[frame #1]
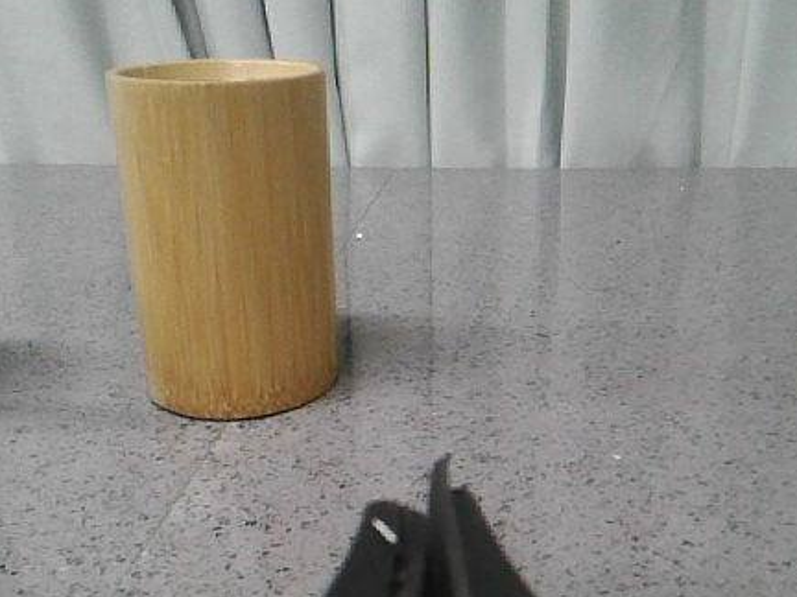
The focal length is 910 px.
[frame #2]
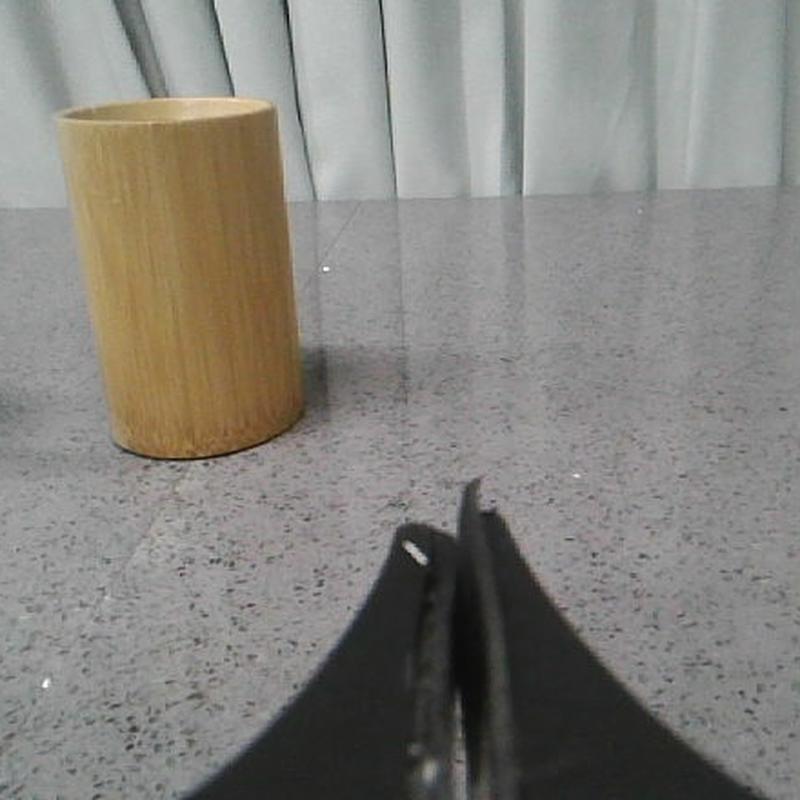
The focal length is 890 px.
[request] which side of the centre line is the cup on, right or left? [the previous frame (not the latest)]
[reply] left
